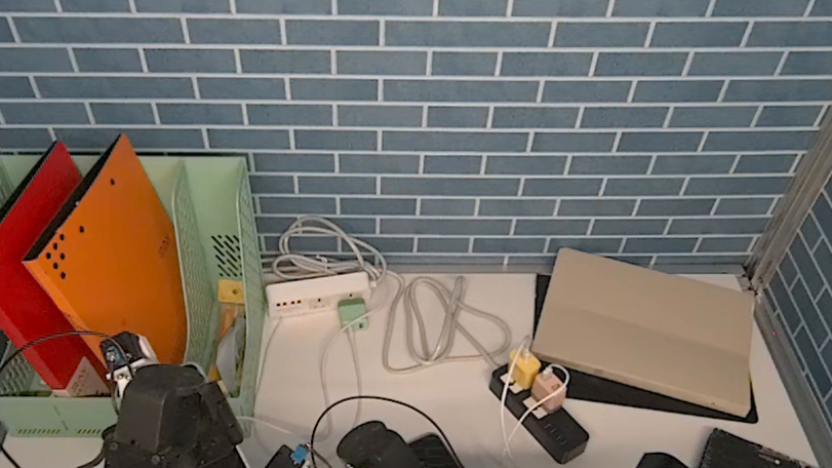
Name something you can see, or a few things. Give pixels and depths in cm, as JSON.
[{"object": "white coiled power cord", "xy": [423, 316], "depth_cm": 117.9}, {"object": "yellow USB charger", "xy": [523, 367], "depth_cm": 102.4}, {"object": "pink USB charger", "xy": [549, 388], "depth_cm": 100.0}, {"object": "white power strip", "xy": [310, 297], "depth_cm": 114.9}]
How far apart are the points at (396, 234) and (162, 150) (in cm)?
38.0
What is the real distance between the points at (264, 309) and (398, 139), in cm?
32.3
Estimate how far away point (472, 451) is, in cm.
102.6
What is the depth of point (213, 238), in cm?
109.7
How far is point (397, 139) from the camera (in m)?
1.08
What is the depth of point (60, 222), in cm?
84.6
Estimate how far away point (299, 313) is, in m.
1.16
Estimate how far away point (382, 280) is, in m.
1.19
